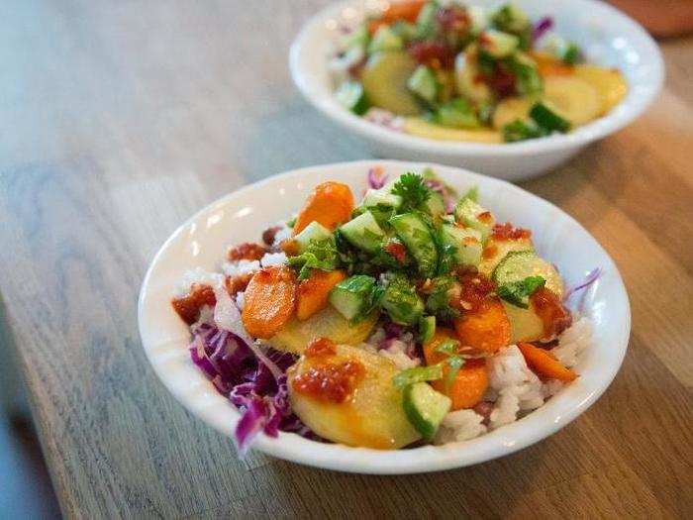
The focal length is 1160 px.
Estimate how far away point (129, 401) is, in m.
0.454
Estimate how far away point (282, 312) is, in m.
0.404
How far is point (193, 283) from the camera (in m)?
0.437
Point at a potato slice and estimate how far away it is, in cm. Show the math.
Position in the image: (361, 405)
Endpoints: (288, 371), (420, 435)
Span in the image = √((420 - 288)² + (435 - 371)²) = 147 px
True span ≈ 4.8 cm
Depth = focal length · true span / span in the image = 1160 · 4.8 / 147 = 37.9 cm
